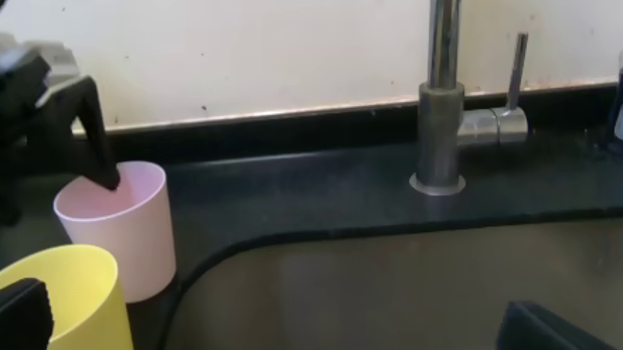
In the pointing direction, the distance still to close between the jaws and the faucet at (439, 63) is 297 mm.
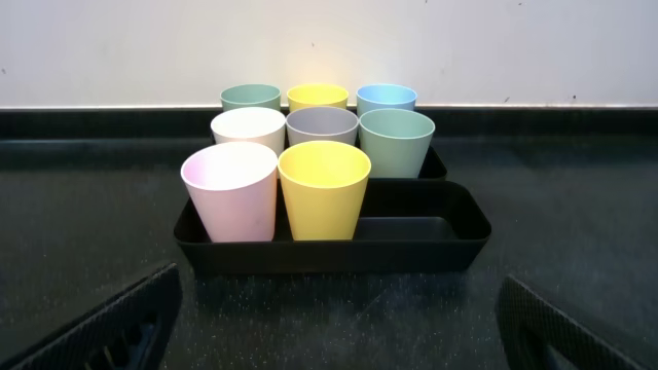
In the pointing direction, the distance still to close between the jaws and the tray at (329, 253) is 144 mm.
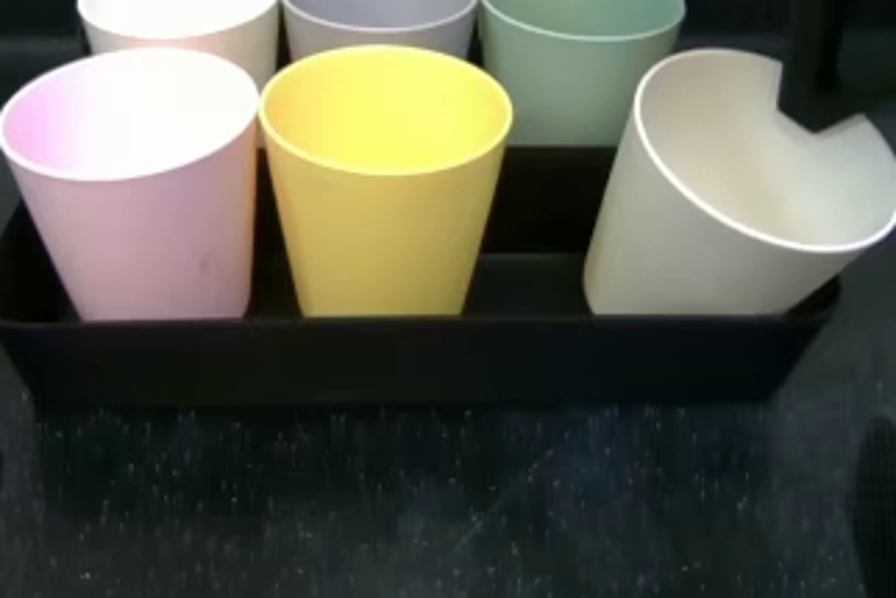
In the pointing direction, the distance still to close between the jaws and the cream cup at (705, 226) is 147 mm.
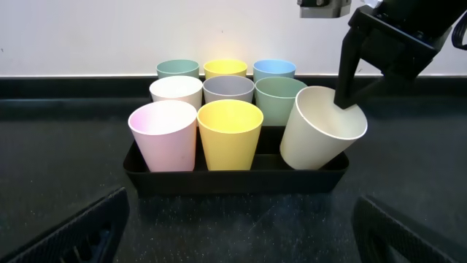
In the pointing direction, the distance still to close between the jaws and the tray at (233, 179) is 144 mm.
